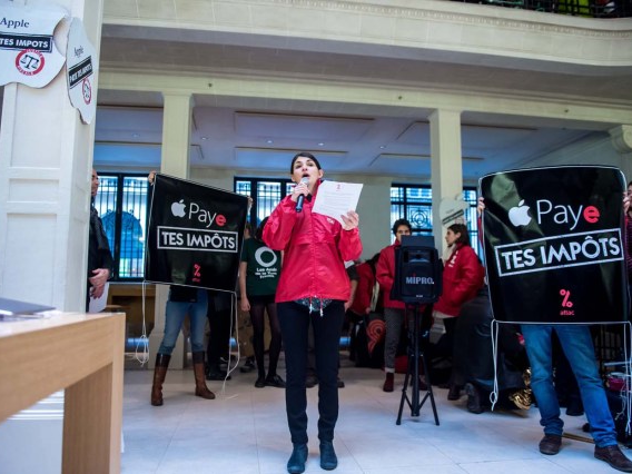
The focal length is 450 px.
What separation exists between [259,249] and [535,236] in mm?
2522

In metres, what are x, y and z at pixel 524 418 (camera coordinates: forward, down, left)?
(3.25, 1.32, -1.51)

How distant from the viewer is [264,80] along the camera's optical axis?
5.81 metres

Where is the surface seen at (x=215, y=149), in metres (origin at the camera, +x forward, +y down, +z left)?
(9.24, -1.82, 2.10)

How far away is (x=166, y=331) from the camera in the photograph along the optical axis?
3584 millimetres

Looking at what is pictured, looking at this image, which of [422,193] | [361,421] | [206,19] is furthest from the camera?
[422,193]

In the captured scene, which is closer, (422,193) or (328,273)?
(328,273)

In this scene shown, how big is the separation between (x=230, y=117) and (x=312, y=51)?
2.58m

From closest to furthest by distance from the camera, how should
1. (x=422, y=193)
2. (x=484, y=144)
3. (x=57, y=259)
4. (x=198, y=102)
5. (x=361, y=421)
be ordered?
(x=57, y=259) < (x=361, y=421) < (x=198, y=102) < (x=484, y=144) < (x=422, y=193)

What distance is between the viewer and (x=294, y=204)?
2292 millimetres

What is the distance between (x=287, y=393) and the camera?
2.25 metres

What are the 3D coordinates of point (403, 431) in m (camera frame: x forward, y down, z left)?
(2.90, 1.26, -0.57)

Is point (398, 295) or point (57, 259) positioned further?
point (398, 295)

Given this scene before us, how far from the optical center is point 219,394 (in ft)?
12.8

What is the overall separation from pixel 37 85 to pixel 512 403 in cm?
371

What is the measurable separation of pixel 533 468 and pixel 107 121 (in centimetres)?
780

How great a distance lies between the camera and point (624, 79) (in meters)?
5.98

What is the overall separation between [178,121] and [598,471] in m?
5.27

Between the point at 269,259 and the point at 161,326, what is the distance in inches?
74.7

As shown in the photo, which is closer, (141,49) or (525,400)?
(525,400)

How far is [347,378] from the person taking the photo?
4.78 m

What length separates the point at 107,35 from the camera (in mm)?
4635

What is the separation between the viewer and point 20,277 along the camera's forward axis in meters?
2.14
